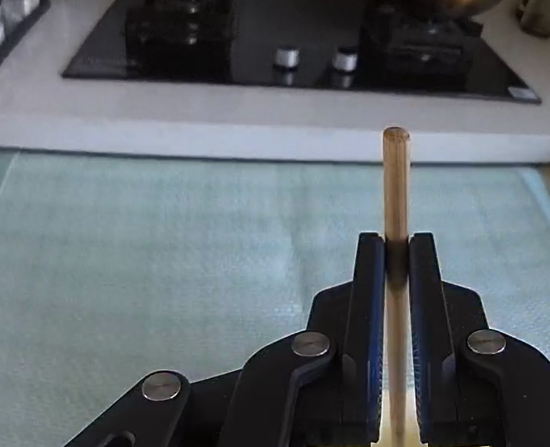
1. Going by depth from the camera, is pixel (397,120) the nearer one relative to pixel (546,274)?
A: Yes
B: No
B: No
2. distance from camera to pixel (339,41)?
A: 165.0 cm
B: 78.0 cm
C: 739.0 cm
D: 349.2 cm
B: 78.0 cm
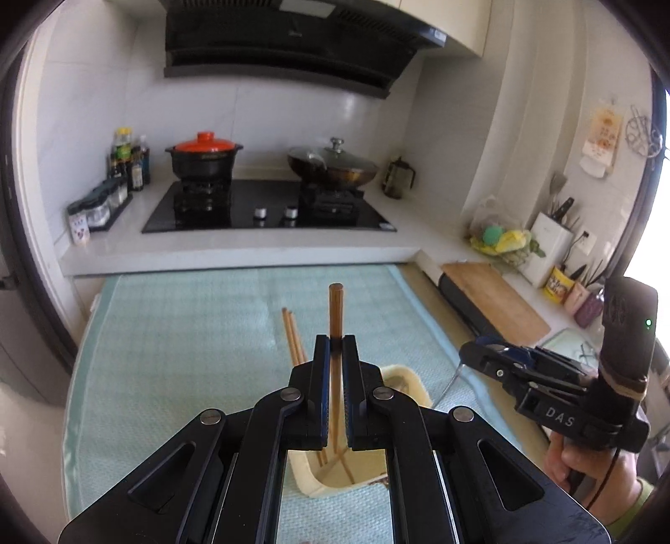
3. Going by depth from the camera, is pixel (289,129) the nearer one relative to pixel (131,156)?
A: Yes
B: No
B: No
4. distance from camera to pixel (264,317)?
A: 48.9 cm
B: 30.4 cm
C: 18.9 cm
A: 48.9 cm
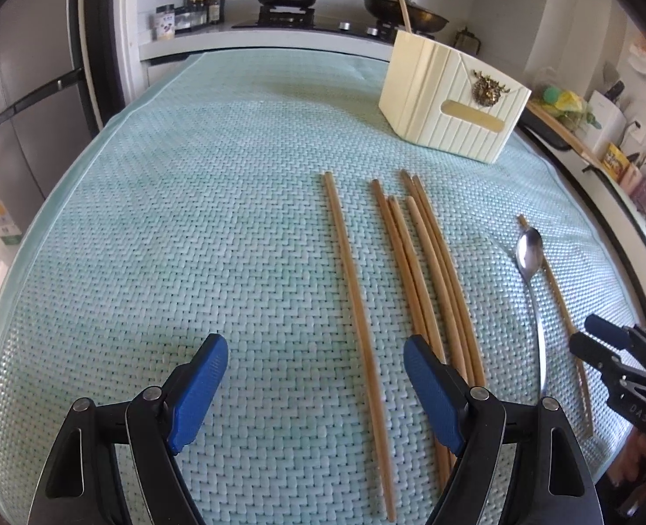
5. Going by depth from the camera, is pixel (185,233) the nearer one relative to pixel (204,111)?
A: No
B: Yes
B: Yes
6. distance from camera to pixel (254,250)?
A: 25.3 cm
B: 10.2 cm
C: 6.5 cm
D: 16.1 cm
D: 16.1 cm
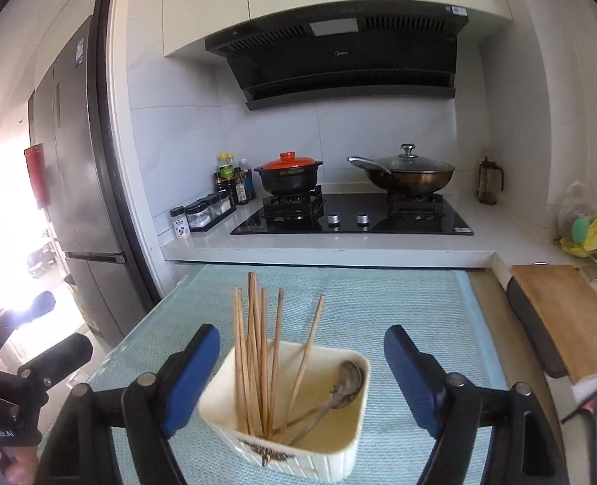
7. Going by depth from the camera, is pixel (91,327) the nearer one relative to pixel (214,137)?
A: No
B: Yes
A: No
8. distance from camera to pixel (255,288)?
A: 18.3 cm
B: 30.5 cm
B: 30.5 cm
